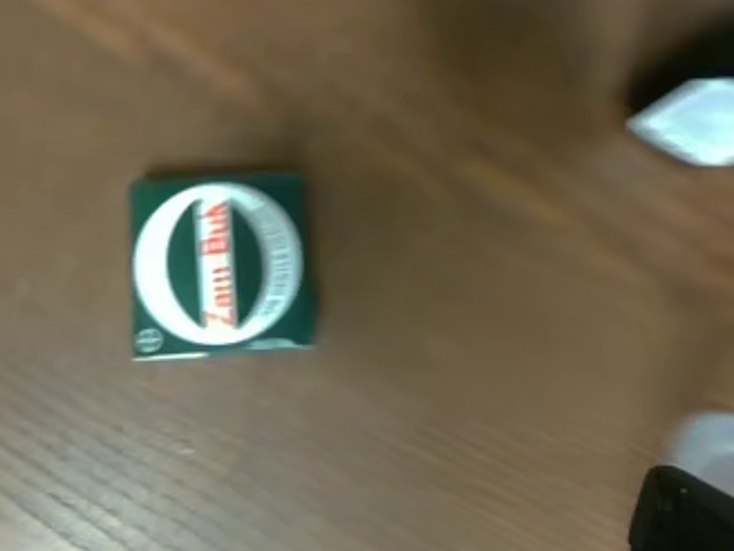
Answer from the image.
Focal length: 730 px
Prompt: Suppose a toy car drives from the dark green square Zam-Buk box near (224, 287) straight to the photo's left side. Does it have to cross the middle of the photo?
Response: no

Prompt: If a marble started at the dark green square Zam-Buk box near (224, 287) and rolled straight toward the left edge of the photo, would it cross the photo's centre line?
Response: no

